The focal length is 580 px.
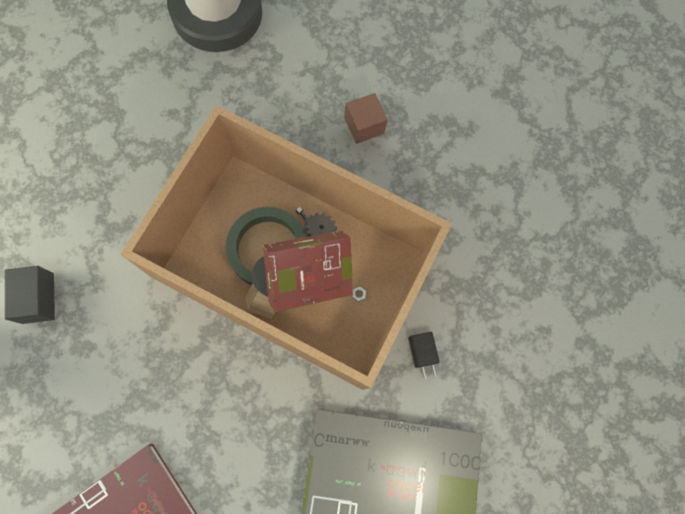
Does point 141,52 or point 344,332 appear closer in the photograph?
point 344,332

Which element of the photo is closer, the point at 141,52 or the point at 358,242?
the point at 358,242

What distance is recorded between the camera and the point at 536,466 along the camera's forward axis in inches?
27.52

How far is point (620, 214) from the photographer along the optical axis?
2.564 ft

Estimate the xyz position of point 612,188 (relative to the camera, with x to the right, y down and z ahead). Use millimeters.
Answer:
(368, -94, 790)

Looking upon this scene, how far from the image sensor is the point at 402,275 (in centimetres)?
74.5

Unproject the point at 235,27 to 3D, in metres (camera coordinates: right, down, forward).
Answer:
(-0.144, -0.310, 0.784)

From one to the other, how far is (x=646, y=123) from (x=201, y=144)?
61.2 cm

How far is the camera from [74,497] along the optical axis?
0.67 m

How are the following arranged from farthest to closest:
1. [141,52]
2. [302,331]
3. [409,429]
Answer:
[141,52] > [302,331] > [409,429]

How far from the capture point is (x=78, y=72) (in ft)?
2.62

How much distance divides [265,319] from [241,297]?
0.137ft

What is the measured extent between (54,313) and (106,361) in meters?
0.09

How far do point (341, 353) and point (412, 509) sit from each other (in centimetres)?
19.4

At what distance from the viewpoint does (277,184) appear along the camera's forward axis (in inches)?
30.21

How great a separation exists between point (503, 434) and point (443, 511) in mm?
123

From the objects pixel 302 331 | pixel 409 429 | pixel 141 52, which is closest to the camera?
pixel 409 429

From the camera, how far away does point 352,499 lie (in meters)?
0.65

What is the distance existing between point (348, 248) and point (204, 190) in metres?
0.23

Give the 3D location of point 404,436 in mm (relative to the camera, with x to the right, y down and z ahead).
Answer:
(71, 206, 667)

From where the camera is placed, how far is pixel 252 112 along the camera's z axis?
0.79m

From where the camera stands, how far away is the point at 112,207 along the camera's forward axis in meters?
0.75

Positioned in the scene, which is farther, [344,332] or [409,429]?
[344,332]
